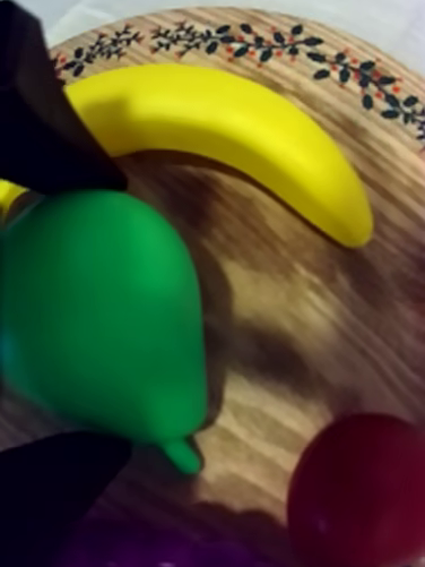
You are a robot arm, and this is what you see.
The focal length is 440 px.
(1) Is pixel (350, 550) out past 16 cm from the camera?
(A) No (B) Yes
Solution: (A) No
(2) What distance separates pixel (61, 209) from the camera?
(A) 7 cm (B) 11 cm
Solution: (B) 11 cm
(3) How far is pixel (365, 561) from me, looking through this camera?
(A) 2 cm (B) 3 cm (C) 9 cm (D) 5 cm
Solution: (C) 9 cm
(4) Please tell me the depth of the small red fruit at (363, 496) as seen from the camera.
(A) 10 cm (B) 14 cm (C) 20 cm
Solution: (A) 10 cm
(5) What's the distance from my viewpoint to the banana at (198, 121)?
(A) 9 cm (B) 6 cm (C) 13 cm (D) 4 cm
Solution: (C) 13 cm
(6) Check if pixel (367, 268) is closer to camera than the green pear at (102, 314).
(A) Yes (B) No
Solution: (B) No
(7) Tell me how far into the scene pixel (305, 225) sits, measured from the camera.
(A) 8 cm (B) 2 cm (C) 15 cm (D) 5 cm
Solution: (C) 15 cm
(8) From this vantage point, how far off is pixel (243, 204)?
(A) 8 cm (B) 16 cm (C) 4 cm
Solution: (B) 16 cm
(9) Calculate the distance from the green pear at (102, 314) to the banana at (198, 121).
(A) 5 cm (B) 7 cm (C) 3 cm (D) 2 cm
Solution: (B) 7 cm
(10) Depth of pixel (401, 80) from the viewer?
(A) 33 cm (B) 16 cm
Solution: (B) 16 cm
